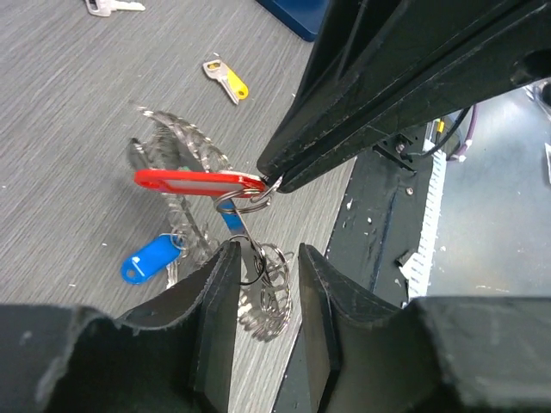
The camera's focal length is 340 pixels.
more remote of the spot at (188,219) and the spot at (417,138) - the spot at (417,138)
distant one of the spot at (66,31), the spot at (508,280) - the spot at (508,280)
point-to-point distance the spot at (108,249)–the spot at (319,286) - 208 millimetres
